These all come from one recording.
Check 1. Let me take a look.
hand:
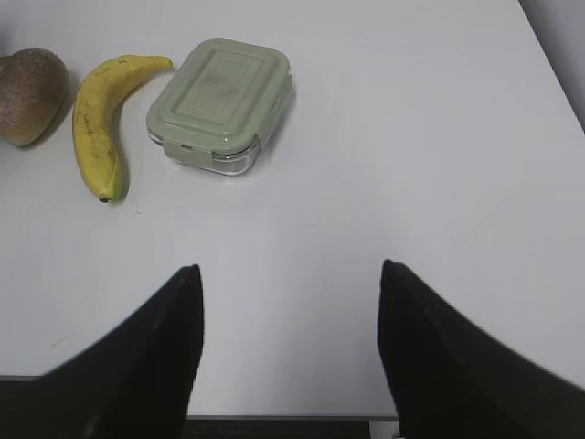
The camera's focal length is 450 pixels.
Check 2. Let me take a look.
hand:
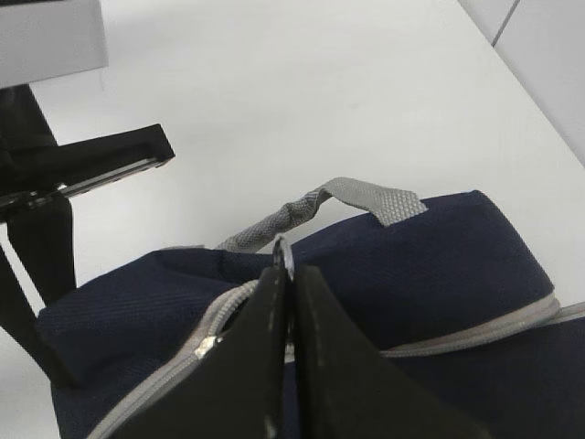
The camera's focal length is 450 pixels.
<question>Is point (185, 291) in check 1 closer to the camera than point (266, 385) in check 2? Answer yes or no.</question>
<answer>no</answer>
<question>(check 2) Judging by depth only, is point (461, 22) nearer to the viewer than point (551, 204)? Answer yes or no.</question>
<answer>no</answer>
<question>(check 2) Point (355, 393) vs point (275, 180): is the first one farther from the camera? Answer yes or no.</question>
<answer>no</answer>
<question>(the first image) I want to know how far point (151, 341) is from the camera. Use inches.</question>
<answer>3.3 inches</answer>
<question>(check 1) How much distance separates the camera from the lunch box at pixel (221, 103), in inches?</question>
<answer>15.8 inches</answer>
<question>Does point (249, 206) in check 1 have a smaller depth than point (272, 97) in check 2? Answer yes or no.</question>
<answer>yes</answer>
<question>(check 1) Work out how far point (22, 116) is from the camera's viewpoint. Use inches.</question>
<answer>16.5 inches</answer>
